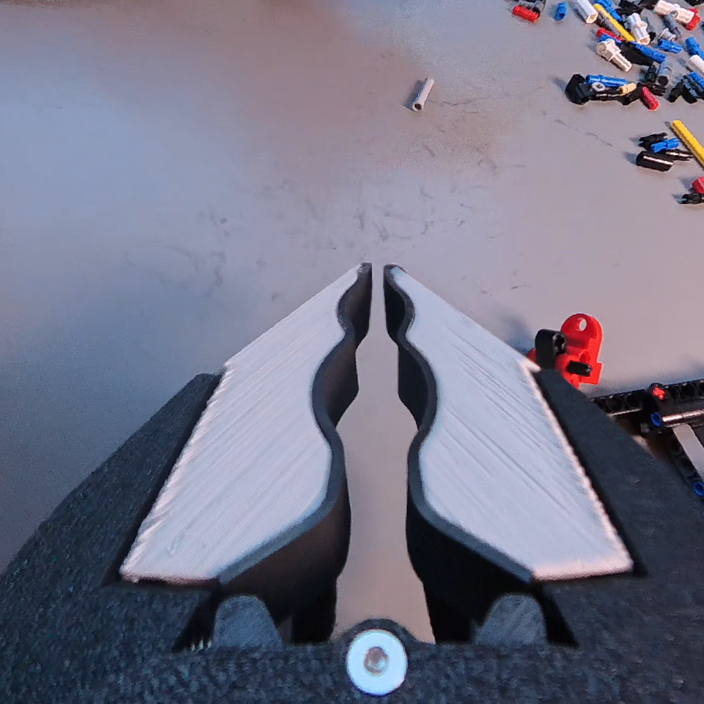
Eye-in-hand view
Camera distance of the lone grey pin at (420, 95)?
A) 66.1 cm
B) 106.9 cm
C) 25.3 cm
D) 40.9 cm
C

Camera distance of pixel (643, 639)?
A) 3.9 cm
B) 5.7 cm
B

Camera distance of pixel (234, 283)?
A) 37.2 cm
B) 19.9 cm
B

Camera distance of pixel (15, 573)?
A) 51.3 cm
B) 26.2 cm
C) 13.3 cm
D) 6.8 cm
D

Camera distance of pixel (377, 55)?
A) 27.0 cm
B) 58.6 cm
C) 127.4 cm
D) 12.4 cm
A

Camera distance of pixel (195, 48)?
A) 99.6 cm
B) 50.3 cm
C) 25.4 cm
C

